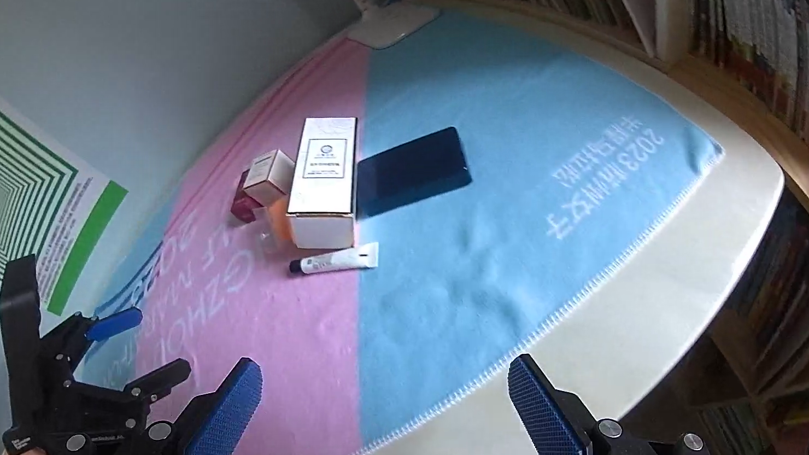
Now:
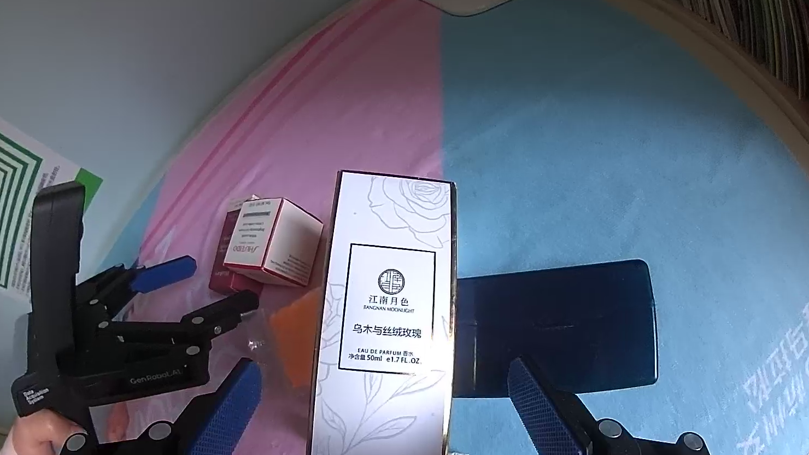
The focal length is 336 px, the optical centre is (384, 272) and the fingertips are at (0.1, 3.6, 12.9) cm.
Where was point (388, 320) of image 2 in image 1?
[324, 161]
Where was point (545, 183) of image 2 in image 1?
[416, 119]
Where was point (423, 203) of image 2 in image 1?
[342, 124]
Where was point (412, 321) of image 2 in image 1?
[335, 161]
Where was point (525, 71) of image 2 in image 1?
[413, 70]
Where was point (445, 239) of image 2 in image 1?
[351, 134]
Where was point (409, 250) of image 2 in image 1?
[334, 139]
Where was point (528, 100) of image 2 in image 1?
[412, 84]
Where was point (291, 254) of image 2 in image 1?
[282, 178]
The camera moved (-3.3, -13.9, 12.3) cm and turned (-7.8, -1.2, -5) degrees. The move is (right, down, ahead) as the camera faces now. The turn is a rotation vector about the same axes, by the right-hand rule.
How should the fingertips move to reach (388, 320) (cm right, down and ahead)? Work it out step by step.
Match in image 1: (324, 161)
Lens distortion: small
Without the rotation = (324, 161) rotated by (7.8, 1.2, 5) degrees = (340, 103)
Disparity in y = 103 - 320 = -217 px
Pixels from centre = 103 - 272 = -169 px
Depth = (focal length × move down - pixels from centre × move ahead) / disparity = (336 × (-13.9) - (-169) × 12.3) / (-217) = (-4670.4 - (-2078.7)) / (-217) = -2591.7 / (-217) = 11.9 cm
Right of the camera = (x - centre x) × depth / focal length = (388 - 384) × 11.9 / 336 = 0.1 cm
Down from the camera = (y - centre y) × depth / focal length = (320 - 272) × 11.9 / 336 = 1.7 cm
Offset = (right, down, depth) - fingertips = (0.1, 1.7, 11.9) - (0.1, 3.6, 12.9) = (0.0, -1.9, -1.0) cm
Would the fingertips close on that exact spot? no
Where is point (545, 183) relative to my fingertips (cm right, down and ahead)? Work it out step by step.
Match in image 1: (416, 119)
Lens distortion: too large to triangulate
Depth ≈ 15.6 cm
Right of the camera ≈ 8.4 cm
Down from the camera ≈ -4.6 cm
Offset = (right, down, depth) - fingertips = (8.4, -4.6, 15.6) - (0.1, 3.6, 12.9) = (8.3, -8.2, 2.7) cm
Would the fingertips close on that exact spot? no
